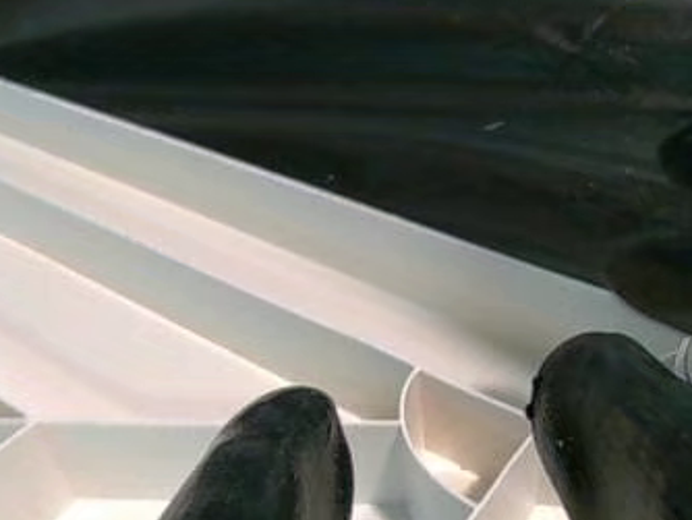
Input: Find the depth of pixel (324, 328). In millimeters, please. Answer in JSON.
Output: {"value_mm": 207}
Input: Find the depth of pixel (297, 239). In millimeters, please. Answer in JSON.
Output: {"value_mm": 263}
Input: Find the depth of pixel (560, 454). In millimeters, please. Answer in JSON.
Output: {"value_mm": 92}
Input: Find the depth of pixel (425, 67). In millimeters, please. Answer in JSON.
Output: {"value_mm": 369}
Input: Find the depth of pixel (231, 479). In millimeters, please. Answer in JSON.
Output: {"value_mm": 73}
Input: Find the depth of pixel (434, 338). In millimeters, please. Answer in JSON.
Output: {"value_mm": 230}
